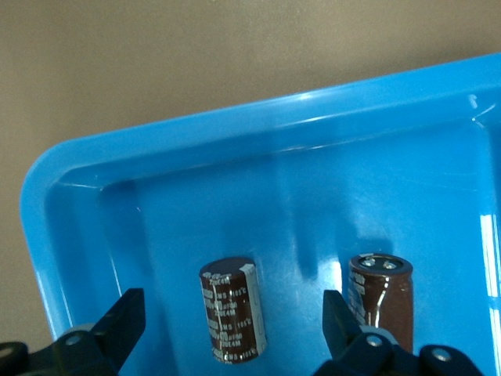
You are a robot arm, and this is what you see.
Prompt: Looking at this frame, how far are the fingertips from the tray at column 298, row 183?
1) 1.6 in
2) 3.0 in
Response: 2) 3.0 in

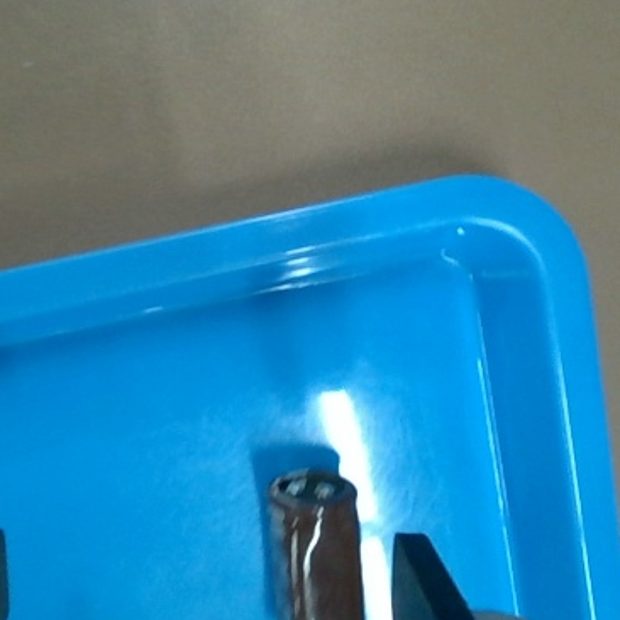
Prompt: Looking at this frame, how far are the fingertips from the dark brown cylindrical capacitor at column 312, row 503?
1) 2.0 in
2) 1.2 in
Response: 1) 2.0 in

